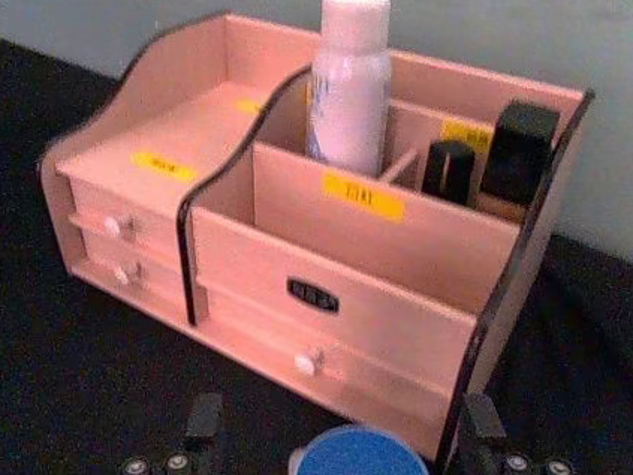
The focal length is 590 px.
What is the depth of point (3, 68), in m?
0.714
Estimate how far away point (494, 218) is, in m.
0.311
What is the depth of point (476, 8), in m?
0.429
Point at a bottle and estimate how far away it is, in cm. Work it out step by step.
Position in the image: (350, 66)
Edge pixels: (313, 74), (388, 82)
Span in the image = √((388 - 313)² + (82 - 74)²) = 75 px
Real span ≈ 4.0 cm
Depth = focal length · real span / span in the image = 590 · 4.0 / 75 = 31.5 cm
